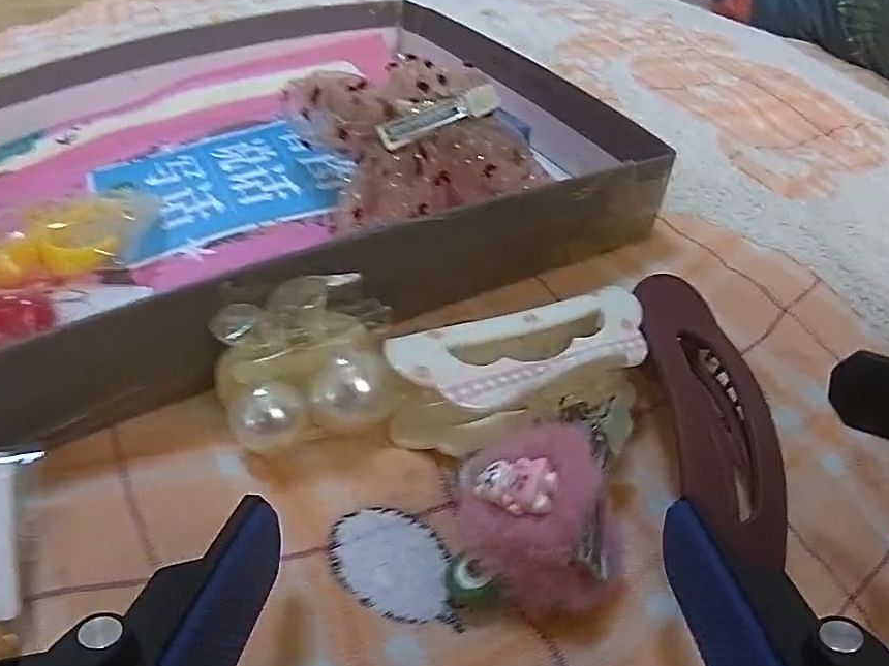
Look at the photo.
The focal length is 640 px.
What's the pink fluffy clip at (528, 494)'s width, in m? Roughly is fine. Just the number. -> 0.03
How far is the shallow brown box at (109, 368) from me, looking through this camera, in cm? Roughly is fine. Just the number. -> 14
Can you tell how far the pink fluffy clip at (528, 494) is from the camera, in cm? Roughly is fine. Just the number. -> 12
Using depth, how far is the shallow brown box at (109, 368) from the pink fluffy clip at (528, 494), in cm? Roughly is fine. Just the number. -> 11
